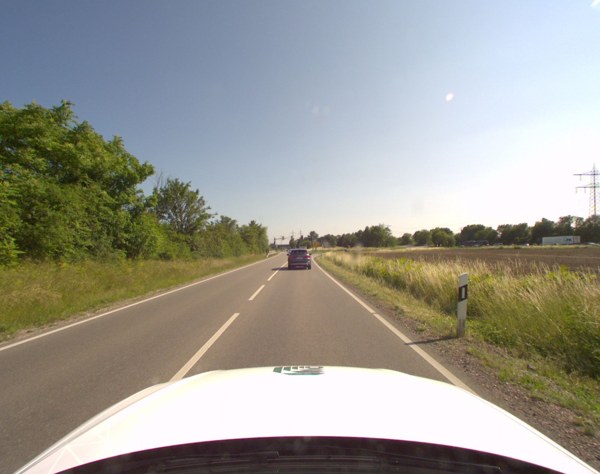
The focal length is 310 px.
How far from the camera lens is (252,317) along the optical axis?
6936 millimetres

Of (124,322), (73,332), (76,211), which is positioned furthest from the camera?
(76,211)

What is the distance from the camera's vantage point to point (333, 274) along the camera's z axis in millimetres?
18420

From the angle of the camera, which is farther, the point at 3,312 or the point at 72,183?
the point at 72,183

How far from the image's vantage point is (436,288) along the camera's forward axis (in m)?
9.06

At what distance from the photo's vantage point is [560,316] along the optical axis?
520 centimetres

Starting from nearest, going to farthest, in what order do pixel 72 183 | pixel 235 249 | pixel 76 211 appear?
1. pixel 76 211
2. pixel 72 183
3. pixel 235 249

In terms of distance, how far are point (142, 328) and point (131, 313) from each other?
1917 mm

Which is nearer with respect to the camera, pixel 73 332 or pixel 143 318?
pixel 73 332

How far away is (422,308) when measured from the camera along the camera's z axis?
25.7 ft

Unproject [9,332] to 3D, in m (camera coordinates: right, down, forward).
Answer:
(-5.71, 1.86, 5.85)

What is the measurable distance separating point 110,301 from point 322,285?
25.1ft

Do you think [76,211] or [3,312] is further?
[76,211]

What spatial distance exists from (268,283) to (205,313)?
675 centimetres

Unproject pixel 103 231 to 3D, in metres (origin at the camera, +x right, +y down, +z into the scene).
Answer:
(-10.05, -0.25, 15.52)

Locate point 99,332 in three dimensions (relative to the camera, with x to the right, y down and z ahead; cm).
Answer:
(-382, 180, 572)

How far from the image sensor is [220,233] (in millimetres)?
39570

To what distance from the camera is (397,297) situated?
9.85 meters

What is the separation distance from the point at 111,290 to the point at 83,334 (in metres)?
5.62

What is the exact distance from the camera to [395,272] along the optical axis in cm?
1299

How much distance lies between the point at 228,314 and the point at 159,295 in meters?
4.65

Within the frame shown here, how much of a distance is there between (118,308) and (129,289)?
3327 mm

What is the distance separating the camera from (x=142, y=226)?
1851cm
